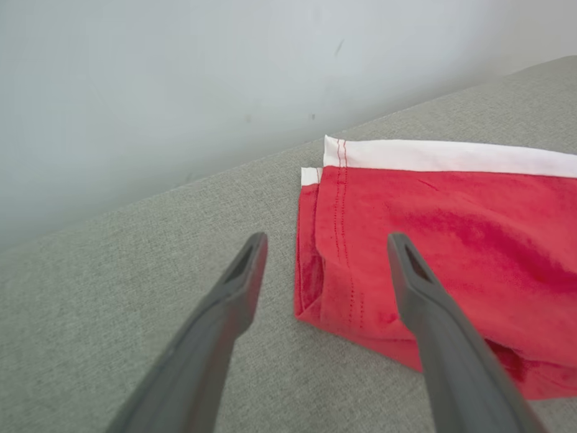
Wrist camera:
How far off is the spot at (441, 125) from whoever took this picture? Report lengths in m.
0.256
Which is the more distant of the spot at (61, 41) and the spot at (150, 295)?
spot at (61, 41)
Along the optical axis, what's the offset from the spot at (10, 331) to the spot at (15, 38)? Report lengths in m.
0.038
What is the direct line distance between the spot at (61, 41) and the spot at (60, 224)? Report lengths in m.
0.184
